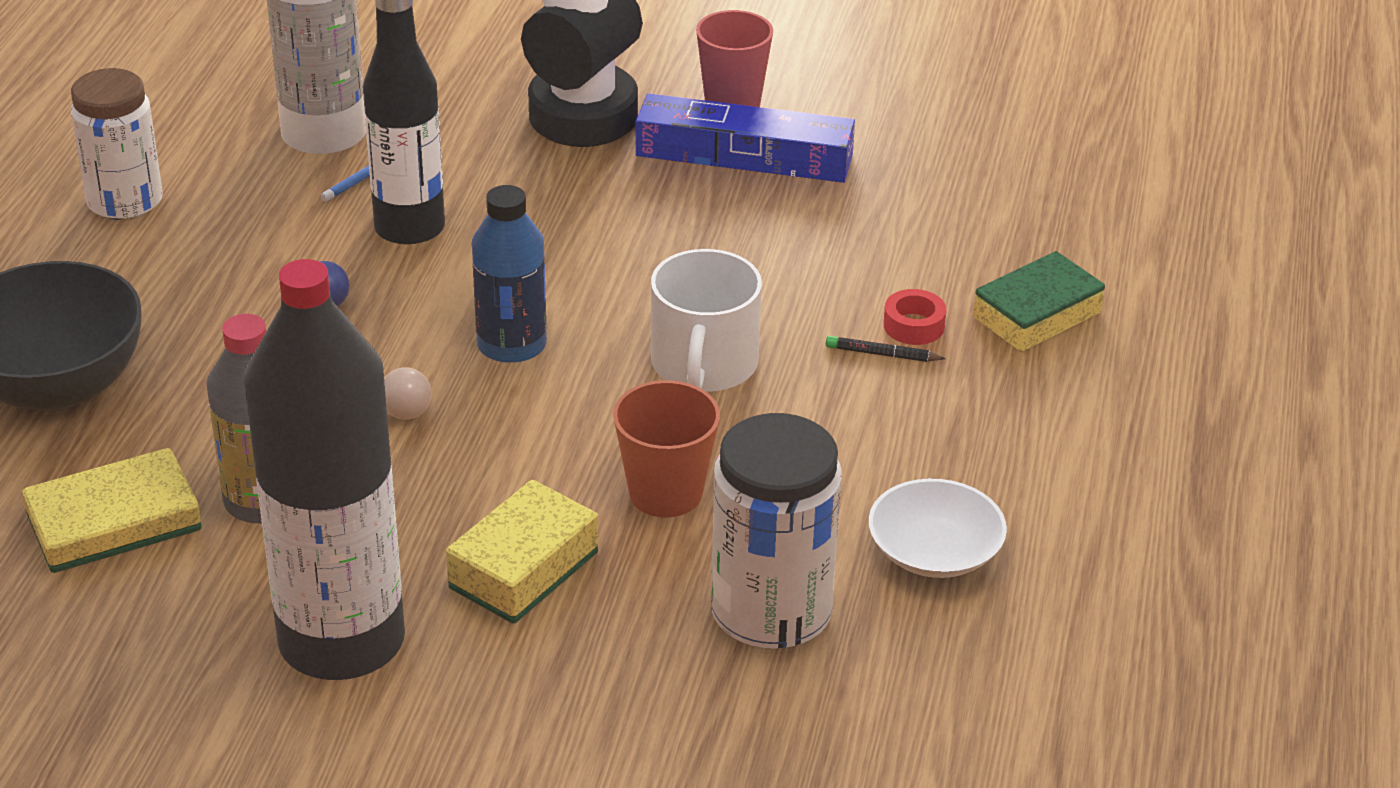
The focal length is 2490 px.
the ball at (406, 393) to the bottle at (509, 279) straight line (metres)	0.12
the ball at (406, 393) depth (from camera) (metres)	1.88
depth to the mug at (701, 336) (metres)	1.89
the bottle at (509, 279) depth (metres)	1.91
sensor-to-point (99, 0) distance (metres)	2.38
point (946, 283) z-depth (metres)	2.05
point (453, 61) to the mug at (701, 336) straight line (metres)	0.55
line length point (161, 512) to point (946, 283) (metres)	0.67
